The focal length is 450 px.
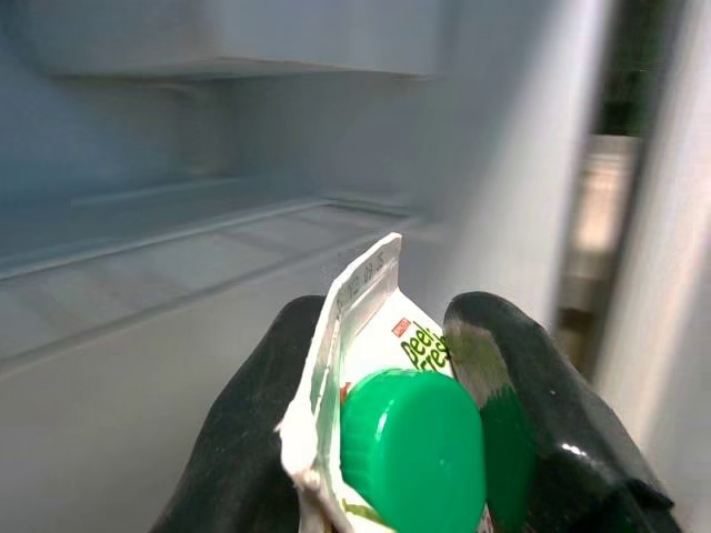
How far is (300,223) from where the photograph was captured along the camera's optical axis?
0.34 m

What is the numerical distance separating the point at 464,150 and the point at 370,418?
287 mm

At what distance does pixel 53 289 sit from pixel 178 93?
259 millimetres

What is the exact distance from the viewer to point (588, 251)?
0.974 feet

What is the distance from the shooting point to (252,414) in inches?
2.36

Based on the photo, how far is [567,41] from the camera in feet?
0.89

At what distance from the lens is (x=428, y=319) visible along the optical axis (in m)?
0.10

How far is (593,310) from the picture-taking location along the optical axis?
29.6 cm

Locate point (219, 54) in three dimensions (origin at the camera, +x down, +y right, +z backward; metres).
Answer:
(-0.095, -0.063, -0.202)

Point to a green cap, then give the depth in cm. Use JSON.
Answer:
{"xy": [414, 445], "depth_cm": 6.7}

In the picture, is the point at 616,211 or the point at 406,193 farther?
the point at 406,193

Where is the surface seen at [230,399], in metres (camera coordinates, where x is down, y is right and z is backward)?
(0.019, -0.018, -0.064)

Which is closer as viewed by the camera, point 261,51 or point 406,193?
point 261,51

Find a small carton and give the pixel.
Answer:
(367, 366)

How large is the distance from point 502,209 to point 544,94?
79 millimetres

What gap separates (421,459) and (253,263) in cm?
21.7

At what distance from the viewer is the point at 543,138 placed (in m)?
0.29

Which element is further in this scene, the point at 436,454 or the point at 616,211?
the point at 616,211

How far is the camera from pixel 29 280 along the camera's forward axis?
23.7 centimetres
